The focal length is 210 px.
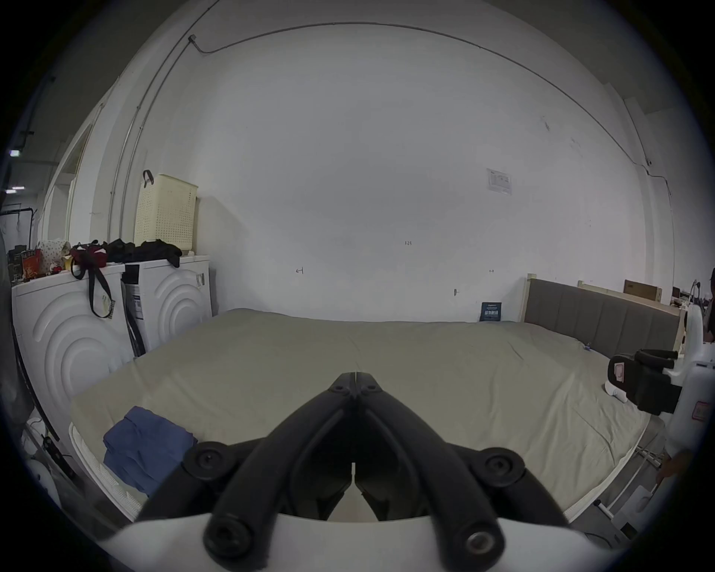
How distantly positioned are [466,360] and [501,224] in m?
1.037

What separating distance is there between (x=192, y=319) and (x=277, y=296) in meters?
0.550

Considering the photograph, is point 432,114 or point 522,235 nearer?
point 432,114

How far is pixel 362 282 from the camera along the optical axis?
49.49 inches

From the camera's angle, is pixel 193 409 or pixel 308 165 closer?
pixel 193 409

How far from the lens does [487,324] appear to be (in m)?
1.143

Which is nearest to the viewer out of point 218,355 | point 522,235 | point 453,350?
point 218,355

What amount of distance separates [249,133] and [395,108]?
1.040m

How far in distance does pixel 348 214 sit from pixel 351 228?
87mm

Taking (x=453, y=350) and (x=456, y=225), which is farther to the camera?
(x=456, y=225)

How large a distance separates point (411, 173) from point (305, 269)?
88.3 centimetres

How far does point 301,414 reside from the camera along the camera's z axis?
0.066 meters

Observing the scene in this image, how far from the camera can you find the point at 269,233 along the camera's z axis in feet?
3.993

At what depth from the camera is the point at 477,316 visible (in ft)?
4.244

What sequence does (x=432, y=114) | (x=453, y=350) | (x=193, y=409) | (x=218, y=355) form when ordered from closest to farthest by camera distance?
(x=193, y=409)
(x=218, y=355)
(x=453, y=350)
(x=432, y=114)

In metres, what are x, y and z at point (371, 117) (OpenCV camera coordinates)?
(0.091, -1.121, 1.106)

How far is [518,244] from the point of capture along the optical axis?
48.08 inches

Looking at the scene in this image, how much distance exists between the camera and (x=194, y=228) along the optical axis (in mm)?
1197

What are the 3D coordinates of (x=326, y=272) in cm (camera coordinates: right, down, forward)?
(-19.1, -8.5, 125.0)

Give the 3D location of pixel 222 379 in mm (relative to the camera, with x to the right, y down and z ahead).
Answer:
(-401, 275, 505)

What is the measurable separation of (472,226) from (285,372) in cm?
132.2

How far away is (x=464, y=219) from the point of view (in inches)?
47.43

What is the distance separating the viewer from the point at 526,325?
1079 millimetres
